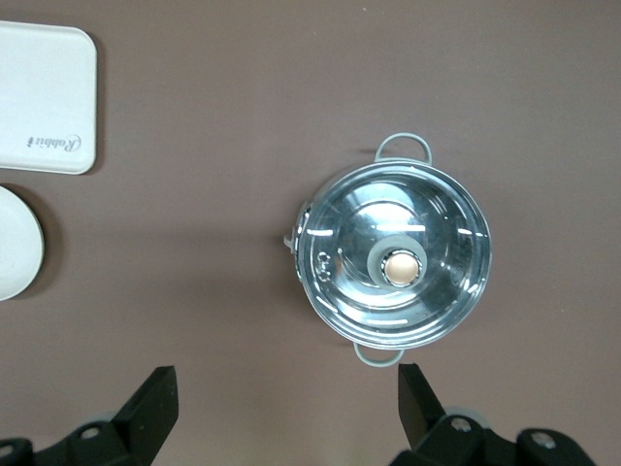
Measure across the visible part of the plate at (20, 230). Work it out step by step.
Actual span ≈ 14.7 cm
Edge pixels: (21, 200), (21, 290)
Span in the image = 290 - 200 = 90 px
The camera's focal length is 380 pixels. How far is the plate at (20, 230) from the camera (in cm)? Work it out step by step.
Distance from the camera = focal length * actual span / span in the image = 380 * 14.7 / 90 = 62.1 cm
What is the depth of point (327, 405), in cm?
63.8
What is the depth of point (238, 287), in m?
0.618
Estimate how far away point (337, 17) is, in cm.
55.7
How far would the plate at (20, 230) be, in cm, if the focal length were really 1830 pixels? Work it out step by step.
Distance from the camera = focal length * actual span / span in the image = 1830 * 14.7 / 90 = 298.9 cm
